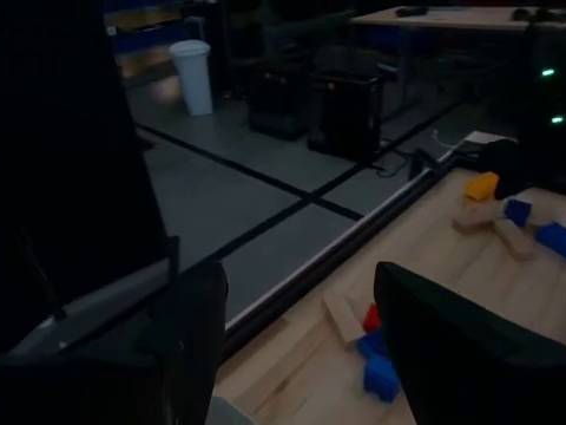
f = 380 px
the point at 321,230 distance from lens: 200 cm
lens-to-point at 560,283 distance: 48 cm
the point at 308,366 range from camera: 40 cm
